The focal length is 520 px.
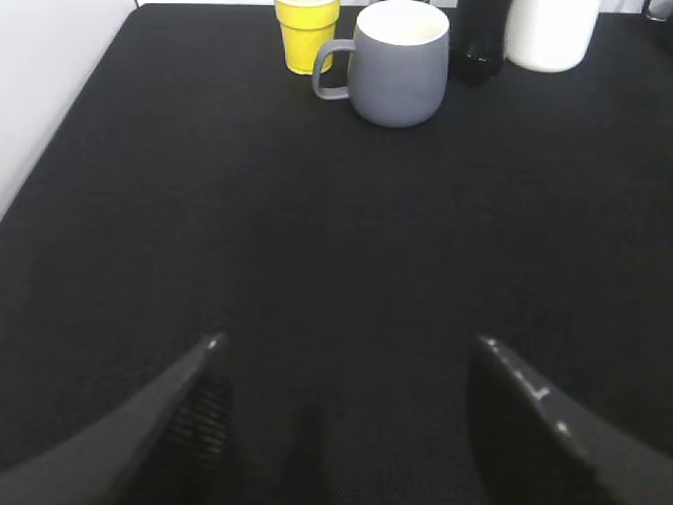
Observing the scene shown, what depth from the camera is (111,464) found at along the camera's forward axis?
0.230 ft

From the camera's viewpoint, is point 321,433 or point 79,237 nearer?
point 321,433

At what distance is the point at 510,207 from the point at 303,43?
252 millimetres

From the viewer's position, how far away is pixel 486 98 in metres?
0.50

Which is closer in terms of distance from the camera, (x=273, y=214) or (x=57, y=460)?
(x=57, y=460)

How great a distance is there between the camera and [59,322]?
32.4 centimetres

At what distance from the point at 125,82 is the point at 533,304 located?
16.48 inches

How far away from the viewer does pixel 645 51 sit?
561mm

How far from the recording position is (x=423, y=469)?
0.27 meters

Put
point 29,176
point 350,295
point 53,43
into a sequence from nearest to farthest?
1. point 350,295
2. point 29,176
3. point 53,43

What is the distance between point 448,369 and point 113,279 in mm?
224

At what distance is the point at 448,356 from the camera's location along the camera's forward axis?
31.0 cm

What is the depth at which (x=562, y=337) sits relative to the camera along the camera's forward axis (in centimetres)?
31.9

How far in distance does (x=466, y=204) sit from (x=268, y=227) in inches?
5.97

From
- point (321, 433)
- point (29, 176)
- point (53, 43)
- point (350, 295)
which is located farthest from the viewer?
point (53, 43)

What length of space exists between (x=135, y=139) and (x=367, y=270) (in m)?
0.24

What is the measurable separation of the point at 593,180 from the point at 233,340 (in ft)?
1.01

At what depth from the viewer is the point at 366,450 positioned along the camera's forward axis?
0.894ft

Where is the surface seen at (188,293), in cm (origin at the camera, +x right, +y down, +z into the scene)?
(-9.7, 3.8, 33.9)

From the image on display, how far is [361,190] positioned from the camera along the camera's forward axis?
0.41 m

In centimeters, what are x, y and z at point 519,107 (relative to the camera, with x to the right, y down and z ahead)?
(17.1, -11.9, 48.6)

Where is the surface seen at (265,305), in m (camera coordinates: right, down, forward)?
(-0.046, 0.045, 0.333)

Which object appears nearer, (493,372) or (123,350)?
(493,372)
